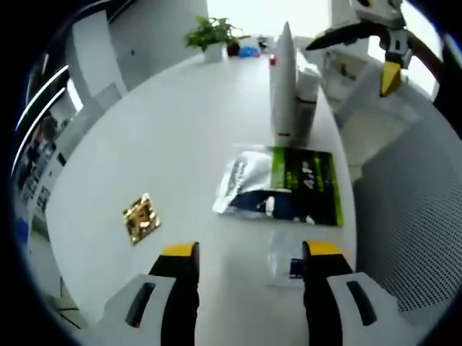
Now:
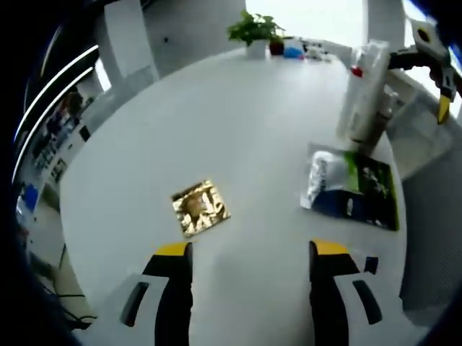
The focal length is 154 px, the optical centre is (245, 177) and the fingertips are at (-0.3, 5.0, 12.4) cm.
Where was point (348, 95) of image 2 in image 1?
[271, 87]
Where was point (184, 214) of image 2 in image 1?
[130, 226]
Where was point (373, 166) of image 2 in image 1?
[306, 158]
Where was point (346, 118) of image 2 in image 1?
[272, 112]
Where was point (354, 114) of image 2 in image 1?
[273, 106]
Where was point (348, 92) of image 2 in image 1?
[271, 84]
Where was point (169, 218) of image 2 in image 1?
[120, 231]
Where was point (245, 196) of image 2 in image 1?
[172, 206]
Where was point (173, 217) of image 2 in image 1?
[123, 229]
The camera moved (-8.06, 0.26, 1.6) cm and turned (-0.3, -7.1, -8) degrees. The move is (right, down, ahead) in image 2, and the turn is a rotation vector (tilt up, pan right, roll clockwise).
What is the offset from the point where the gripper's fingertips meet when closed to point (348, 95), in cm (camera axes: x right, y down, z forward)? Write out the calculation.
Match in image 1: (271, 87)
Lens distortion: too large to triangulate
Depth ≈ 17.5 cm
Right of the camera ≈ 16.2 cm
Down from the camera ≈ -12.9 cm
Offset = (right, down, depth) - fingertips = (16.2, -12.9, 17.5) - (-0.3, 5.0, 12.4) = (16.5, -17.9, 5.1) cm
Is that point where the fingertips would close? no
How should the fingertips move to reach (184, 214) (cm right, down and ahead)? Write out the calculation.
Match in image 1: (130, 226)
Lens distortion: too large to triangulate
Depth ≈ 17.6 cm
Right of the camera ≈ -7.5 cm
Down from the camera ≈ 4.6 cm
Offset = (right, down, depth) - fingertips = (-7.5, 4.6, 17.6) - (-0.3, 5.0, 12.4) = (-7.2, -0.4, 5.2) cm
Is that point where the fingertips would close? no
